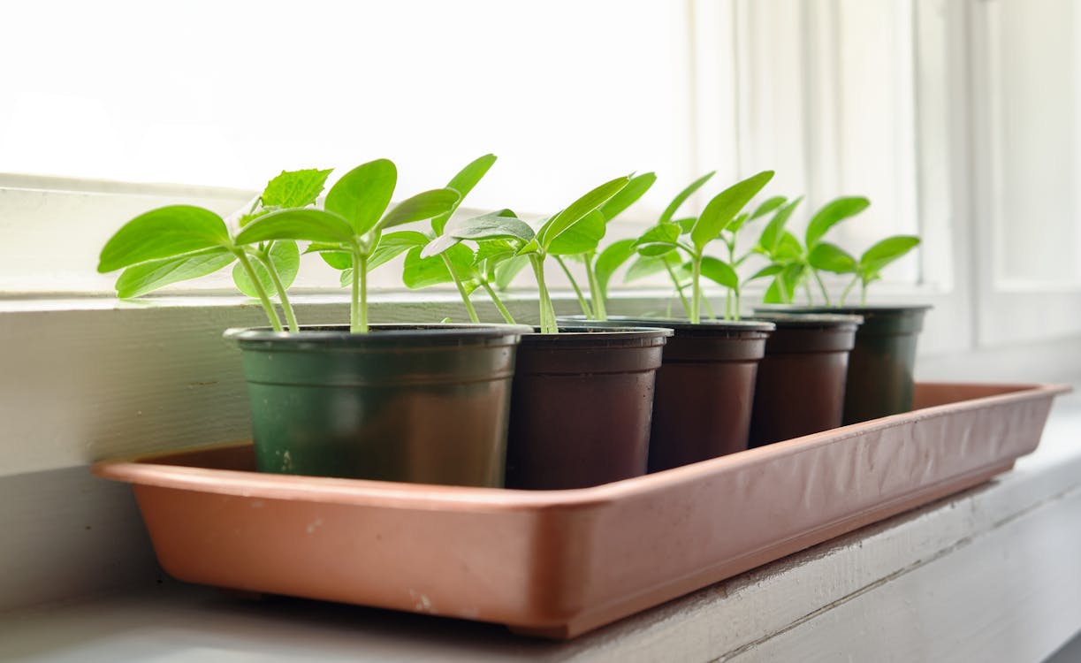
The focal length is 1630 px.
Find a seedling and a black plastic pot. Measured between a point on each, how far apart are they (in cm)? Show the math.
Seedling: pixel (212, 247), depth ~ 62.0 cm
Black plastic pot: pixel (381, 400), depth ~ 59.3 cm
Offset across the image ~ 8.8 cm
Depth offset = 62.0 - 59.3 = 2.7 cm
Total distance = sqrt(offset across the image**2 + depth offset**2) = sqrt(8.8**2 + 2.7**2) = 9.2 cm
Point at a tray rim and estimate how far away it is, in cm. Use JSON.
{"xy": [507, 495], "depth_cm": 54.6}
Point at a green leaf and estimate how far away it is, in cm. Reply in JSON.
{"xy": [163, 236], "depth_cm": 59.4}
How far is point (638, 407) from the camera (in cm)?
68.8
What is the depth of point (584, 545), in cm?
54.7
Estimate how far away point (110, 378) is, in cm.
67.1
